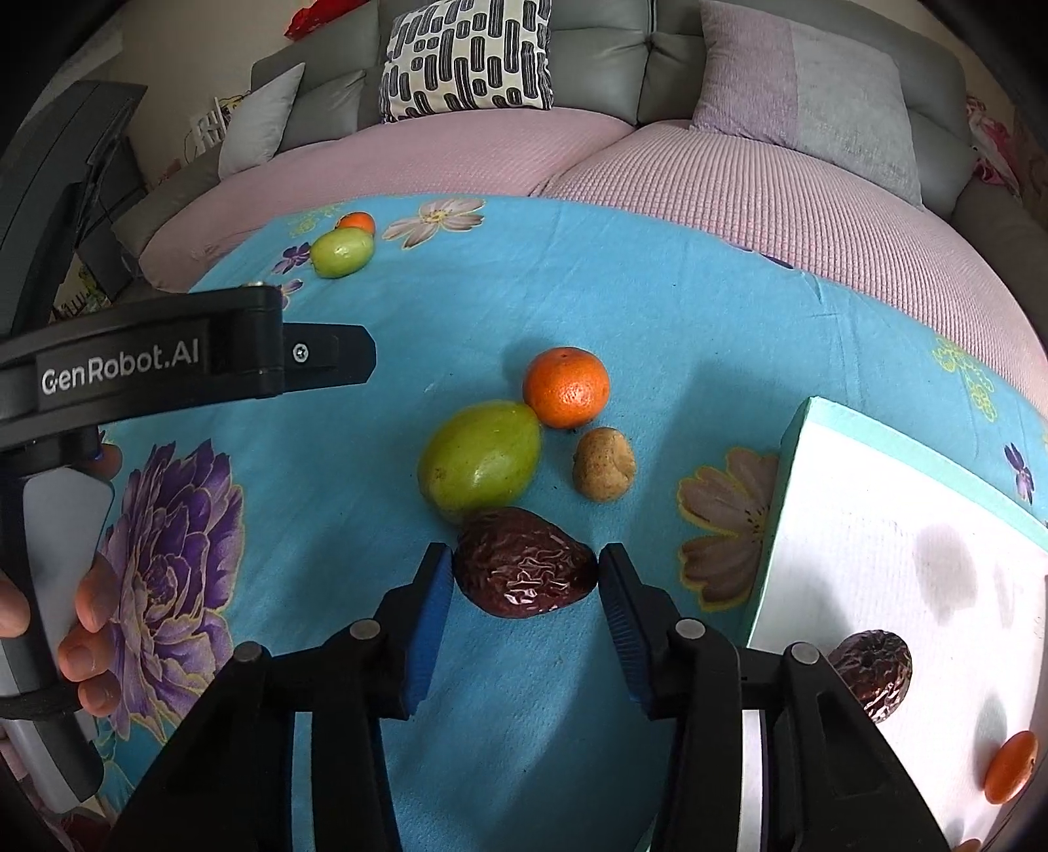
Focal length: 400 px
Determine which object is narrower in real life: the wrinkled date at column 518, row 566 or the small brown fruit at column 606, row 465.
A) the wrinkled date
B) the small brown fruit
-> B)
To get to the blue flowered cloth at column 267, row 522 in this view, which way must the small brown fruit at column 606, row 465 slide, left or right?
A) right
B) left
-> B)
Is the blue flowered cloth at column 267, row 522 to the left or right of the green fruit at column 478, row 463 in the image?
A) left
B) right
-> A)
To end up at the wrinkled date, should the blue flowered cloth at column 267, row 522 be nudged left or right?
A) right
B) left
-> A)
